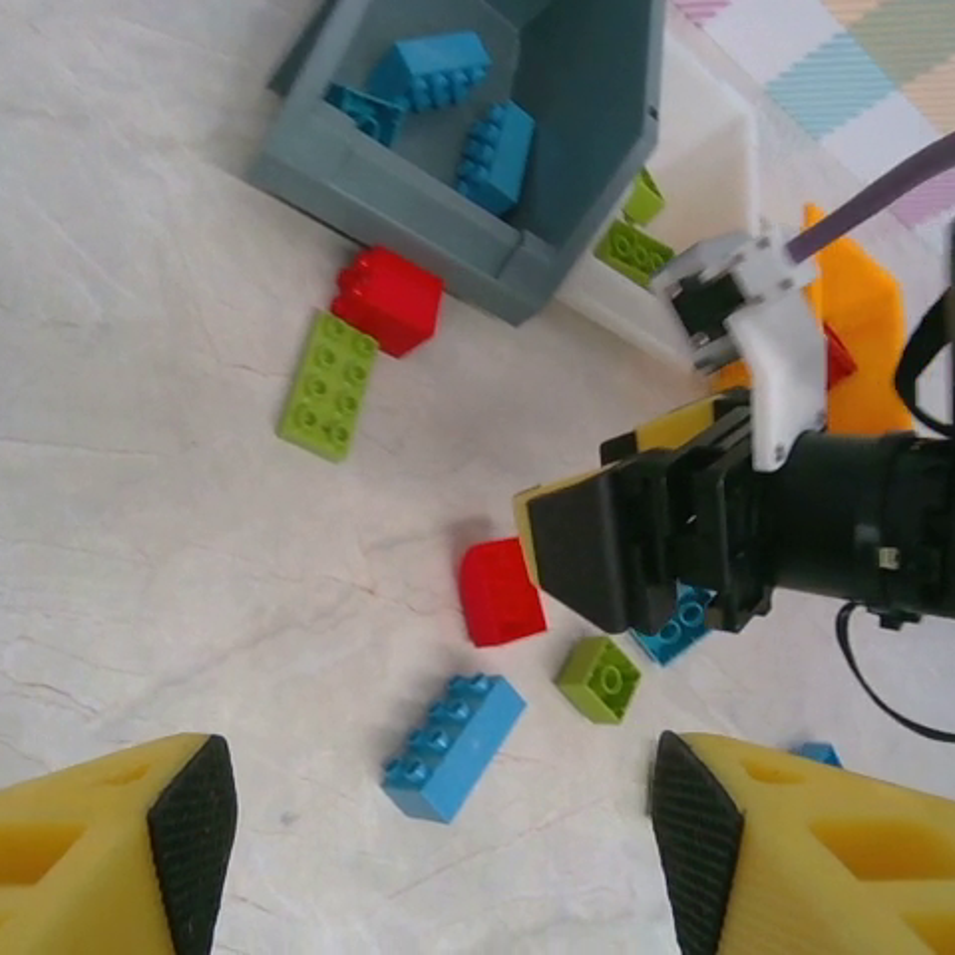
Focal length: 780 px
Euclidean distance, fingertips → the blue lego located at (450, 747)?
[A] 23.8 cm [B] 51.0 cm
A

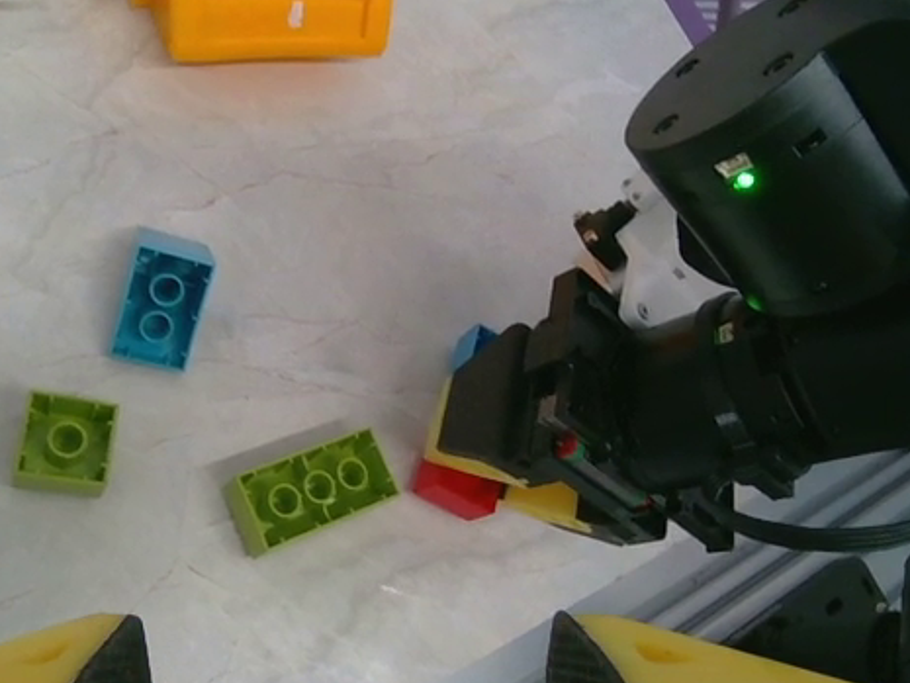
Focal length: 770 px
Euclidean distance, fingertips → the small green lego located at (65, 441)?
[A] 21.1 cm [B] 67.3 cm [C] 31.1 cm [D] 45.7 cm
A

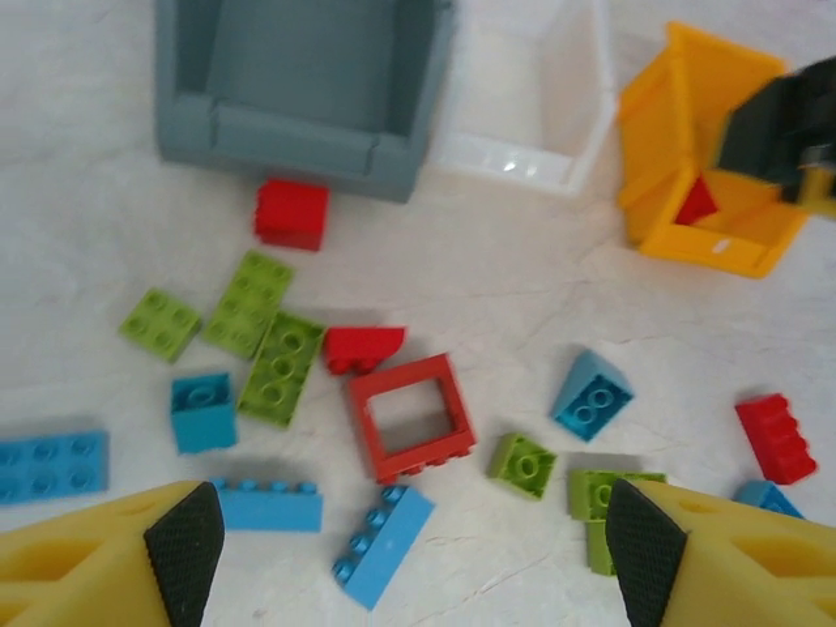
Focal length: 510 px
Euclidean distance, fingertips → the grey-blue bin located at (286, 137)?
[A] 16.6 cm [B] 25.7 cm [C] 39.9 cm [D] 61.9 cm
B

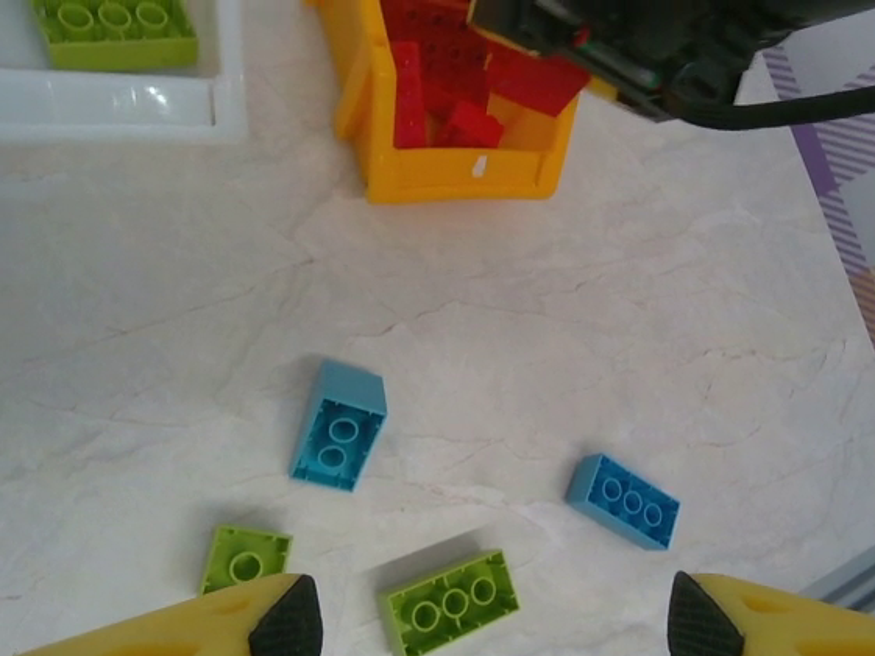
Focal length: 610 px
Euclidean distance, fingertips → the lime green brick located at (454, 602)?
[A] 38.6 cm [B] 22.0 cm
B

